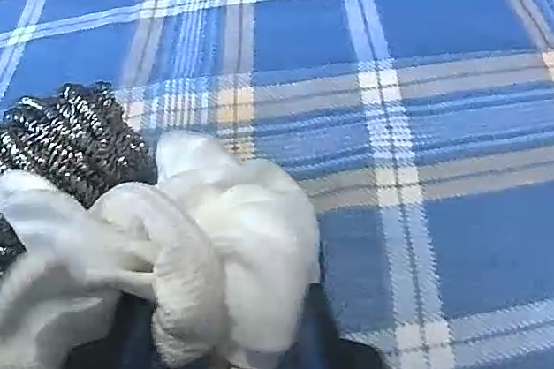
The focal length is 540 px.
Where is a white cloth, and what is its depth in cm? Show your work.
Position in the image: (216, 244)
Edges: (14, 262), (317, 245)
Size in pixels = sqrt((317 - 14)^2 + (262 - 245)^2) = 303 px
Physical size ≈ 6.6 cm
Distance from the camera = focal length * physical size / size in pixels = 540 * 6.6 / 303 = 11.8 cm
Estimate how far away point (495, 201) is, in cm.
13.6
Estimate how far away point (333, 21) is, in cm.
19.8
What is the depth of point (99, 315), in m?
0.109
